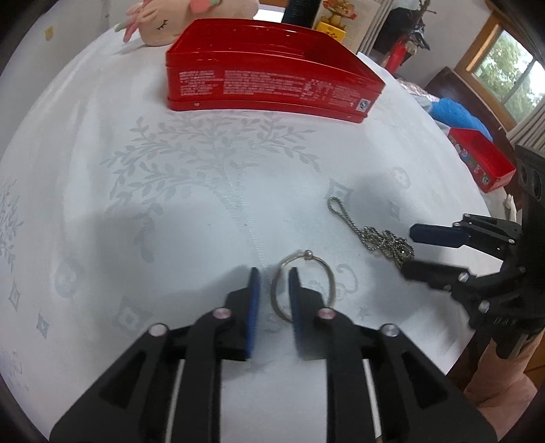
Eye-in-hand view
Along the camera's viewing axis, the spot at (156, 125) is 16.8 cm out.
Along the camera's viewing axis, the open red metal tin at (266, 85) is 17.7 cm out.
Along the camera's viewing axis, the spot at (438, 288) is 10.2 cm out.
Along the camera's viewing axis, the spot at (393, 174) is 21.0 cm out.
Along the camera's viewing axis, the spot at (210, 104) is 18.5 cm out.
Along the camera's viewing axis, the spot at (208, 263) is 12.9 cm out.
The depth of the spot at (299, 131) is 20.1 cm.
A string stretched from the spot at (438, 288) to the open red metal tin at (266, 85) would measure 22.9 cm.
